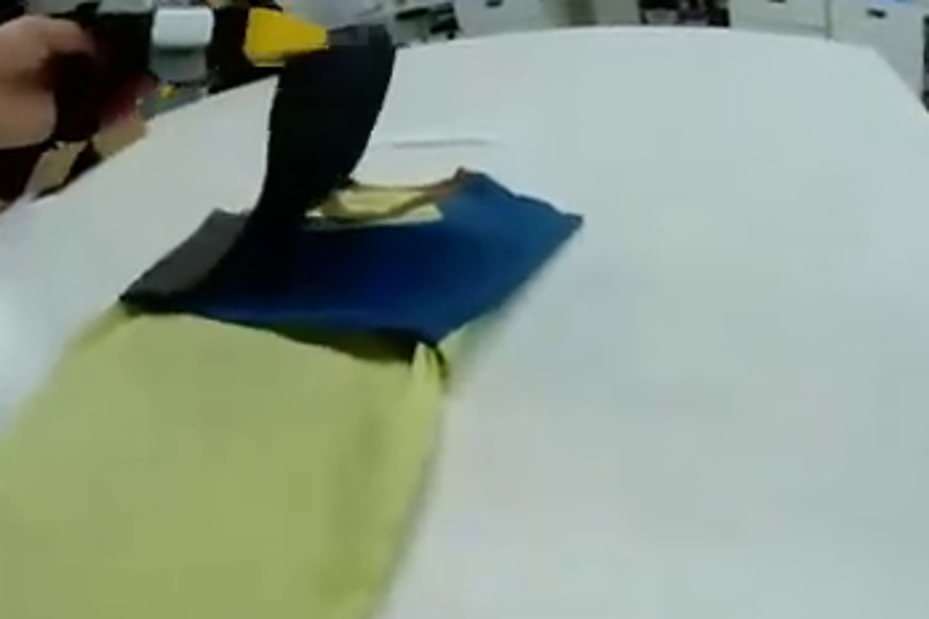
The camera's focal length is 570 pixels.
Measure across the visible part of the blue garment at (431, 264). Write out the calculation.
Real span ≈ 21.6 cm
Edges: (242, 323), (578, 219)
Span in the image = sqrt((578 - 242)^2 + (323 - 219)^2) = 352 px
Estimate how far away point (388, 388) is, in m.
0.256
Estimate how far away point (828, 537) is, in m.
0.137
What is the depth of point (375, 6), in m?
2.336
